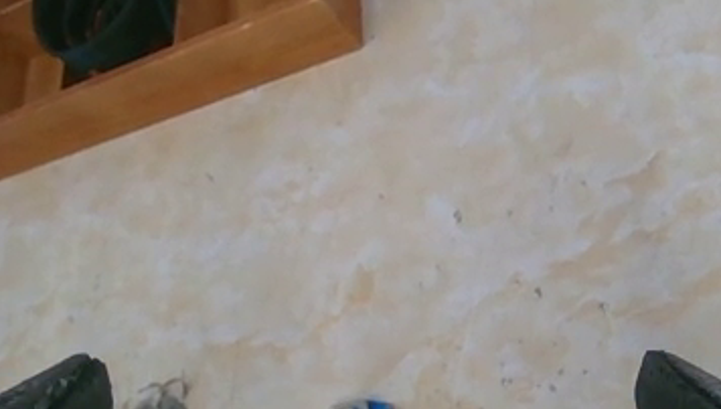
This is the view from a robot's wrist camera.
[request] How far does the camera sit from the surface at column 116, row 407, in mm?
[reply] I'd estimate 467 mm.
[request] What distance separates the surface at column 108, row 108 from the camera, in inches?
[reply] I'd say 20.4 in.
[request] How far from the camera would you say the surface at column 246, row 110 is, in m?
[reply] The depth is 0.505 m.
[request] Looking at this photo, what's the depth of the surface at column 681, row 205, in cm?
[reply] The surface at column 681, row 205 sits about 36.2 cm away.
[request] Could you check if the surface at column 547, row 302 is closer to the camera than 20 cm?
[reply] No.
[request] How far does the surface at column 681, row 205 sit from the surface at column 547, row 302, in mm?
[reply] My estimate is 69 mm.
